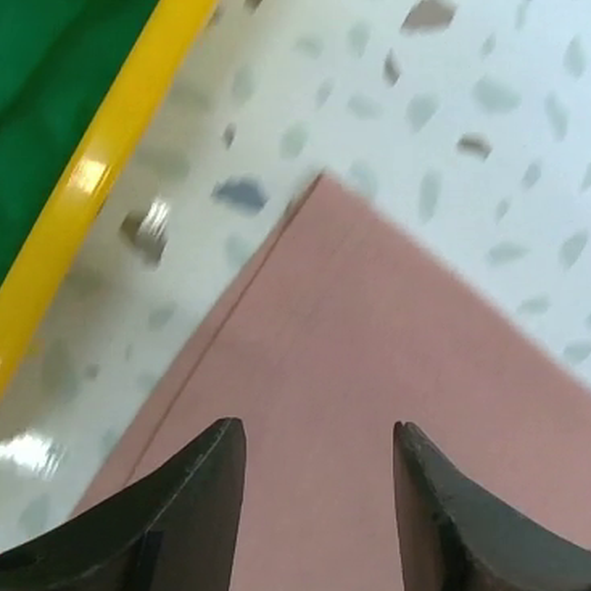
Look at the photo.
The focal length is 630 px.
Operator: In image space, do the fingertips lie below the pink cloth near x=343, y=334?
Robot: yes
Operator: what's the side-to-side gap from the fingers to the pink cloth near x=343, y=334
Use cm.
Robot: 0.6 cm right
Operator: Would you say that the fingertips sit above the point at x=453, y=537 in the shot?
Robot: yes
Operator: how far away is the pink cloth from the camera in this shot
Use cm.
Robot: 25.0 cm
